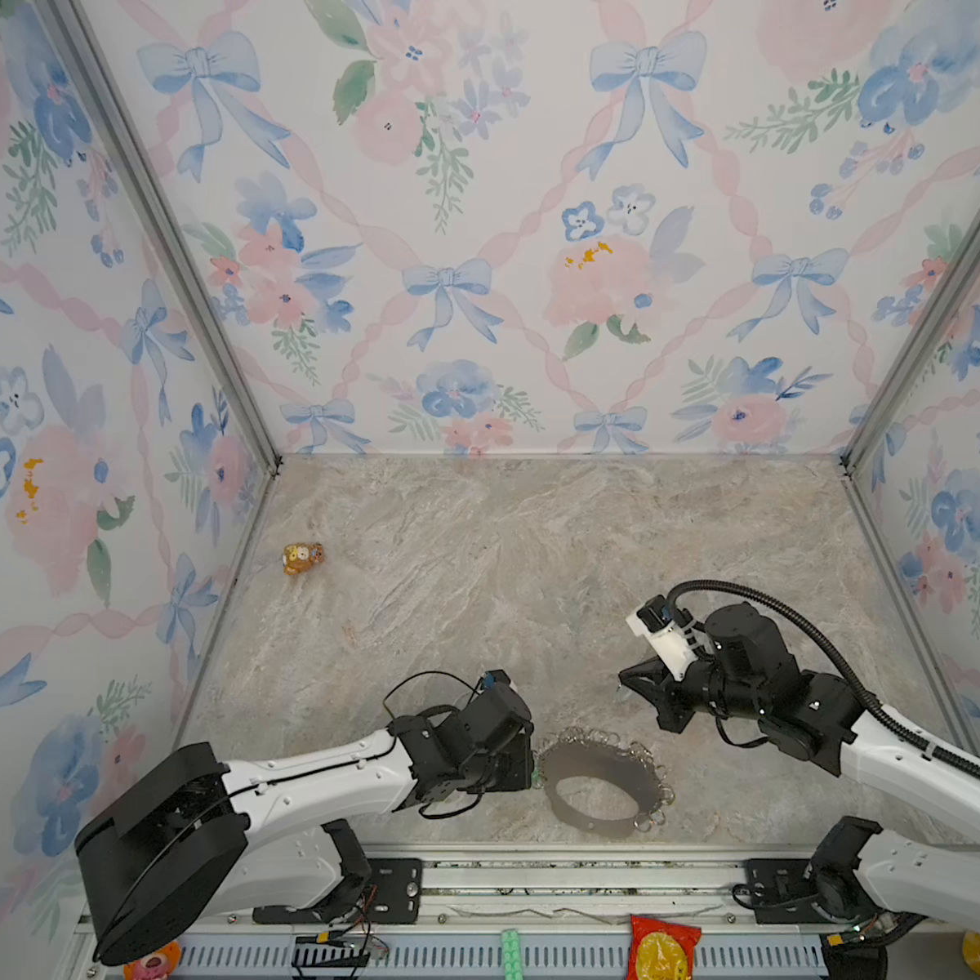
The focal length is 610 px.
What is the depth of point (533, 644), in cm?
97.7
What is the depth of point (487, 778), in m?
0.713
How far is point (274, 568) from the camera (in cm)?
106.3
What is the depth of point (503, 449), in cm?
126.5
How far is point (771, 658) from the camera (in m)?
0.603
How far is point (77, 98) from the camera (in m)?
0.744
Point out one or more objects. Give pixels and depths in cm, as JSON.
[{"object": "small brown bear toy", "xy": [296, 558], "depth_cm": 104.0}]
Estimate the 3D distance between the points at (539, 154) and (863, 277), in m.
0.549
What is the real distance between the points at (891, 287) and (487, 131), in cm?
68.5
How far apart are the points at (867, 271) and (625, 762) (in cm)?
84.4
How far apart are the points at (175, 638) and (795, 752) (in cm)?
88.1
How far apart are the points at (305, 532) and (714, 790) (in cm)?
80.1
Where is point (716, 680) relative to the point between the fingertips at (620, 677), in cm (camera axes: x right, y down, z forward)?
8.8, -2.6, -11.6
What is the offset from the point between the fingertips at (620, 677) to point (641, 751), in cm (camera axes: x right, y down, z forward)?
4.2, 12.6, 8.0
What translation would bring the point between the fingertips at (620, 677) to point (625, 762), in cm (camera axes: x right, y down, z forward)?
1.9, 14.0, 7.7
